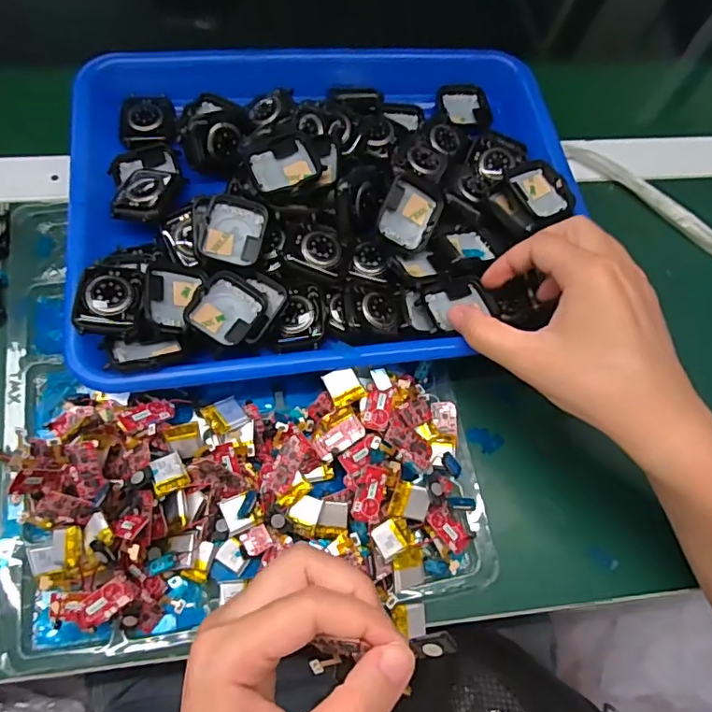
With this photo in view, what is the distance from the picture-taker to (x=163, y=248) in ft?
1.07

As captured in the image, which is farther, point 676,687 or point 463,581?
point 676,687

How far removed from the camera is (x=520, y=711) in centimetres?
34.7

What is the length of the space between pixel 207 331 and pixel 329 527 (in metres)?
0.13

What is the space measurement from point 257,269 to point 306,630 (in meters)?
0.20

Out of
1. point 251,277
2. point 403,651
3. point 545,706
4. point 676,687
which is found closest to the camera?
point 403,651

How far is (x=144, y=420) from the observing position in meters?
0.28

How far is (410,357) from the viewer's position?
303mm

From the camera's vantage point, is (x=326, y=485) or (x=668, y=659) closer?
(x=326, y=485)

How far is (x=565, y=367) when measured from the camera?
0.883 ft

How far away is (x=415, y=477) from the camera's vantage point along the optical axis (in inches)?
11.35

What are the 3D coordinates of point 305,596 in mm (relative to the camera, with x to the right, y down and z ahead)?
(-19, 89, 191)

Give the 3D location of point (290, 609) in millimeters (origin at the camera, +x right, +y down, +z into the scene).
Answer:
(-24, 93, 188)

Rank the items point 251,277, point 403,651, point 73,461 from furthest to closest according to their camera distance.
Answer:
1. point 251,277
2. point 73,461
3. point 403,651

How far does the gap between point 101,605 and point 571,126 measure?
1037mm

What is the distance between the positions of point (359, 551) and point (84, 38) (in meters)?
1.10

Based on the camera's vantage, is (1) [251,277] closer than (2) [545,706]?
Yes

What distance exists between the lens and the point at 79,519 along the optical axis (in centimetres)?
25.2

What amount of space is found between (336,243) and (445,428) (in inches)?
5.08

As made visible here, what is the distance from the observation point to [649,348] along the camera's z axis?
0.867 ft

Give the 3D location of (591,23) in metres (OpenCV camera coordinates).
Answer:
(0.663, -0.937, 1.578)

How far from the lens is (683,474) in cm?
25.2

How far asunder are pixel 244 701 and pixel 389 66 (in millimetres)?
429
